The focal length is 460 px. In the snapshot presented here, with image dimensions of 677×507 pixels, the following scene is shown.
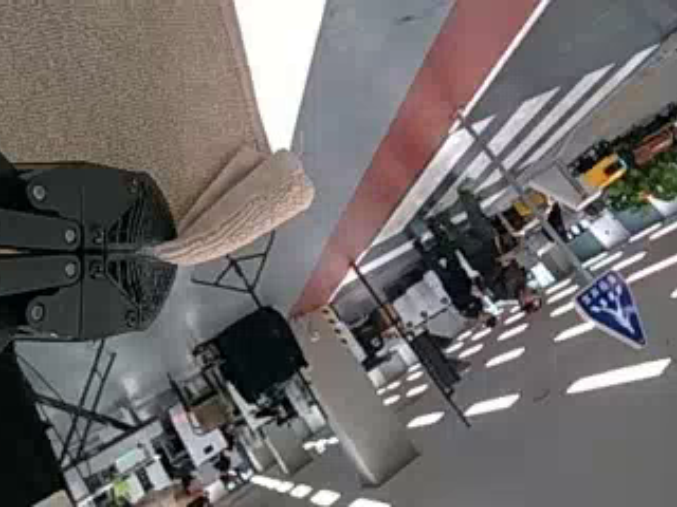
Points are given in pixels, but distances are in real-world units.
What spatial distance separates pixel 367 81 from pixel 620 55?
389.0 centimetres

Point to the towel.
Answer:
(104,85)

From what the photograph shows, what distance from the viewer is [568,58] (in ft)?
12.738

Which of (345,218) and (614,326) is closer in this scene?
(614,326)

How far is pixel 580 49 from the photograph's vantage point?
3895 mm

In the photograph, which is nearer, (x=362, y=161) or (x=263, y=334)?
(x=362, y=161)

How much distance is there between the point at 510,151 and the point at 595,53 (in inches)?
57.37

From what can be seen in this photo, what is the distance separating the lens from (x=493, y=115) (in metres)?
4.014

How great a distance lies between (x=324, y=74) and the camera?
6.871 ft

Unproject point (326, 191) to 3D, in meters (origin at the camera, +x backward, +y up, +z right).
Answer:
(-3.326, 0.452, -0.086)

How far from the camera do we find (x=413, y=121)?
3162 mm

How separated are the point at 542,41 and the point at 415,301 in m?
6.522

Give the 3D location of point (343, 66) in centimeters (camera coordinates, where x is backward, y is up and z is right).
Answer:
(-212.6, 87.2, 2.4)

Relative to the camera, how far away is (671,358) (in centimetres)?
449.0

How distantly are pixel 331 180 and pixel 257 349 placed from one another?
229.9cm

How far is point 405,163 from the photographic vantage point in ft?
12.506

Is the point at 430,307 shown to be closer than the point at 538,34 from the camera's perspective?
No

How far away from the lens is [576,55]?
3963 millimetres
